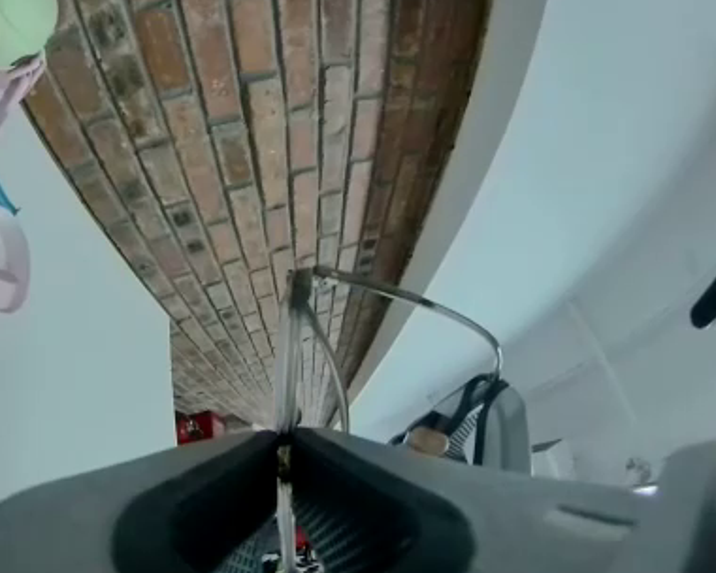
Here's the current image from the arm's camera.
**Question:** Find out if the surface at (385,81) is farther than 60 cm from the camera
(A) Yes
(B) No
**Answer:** (B)

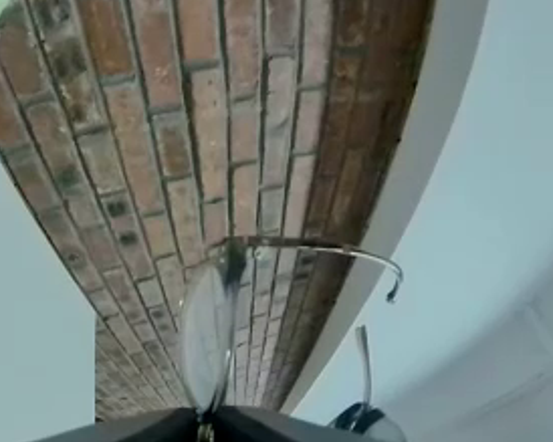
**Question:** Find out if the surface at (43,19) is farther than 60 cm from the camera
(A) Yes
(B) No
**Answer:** (B)

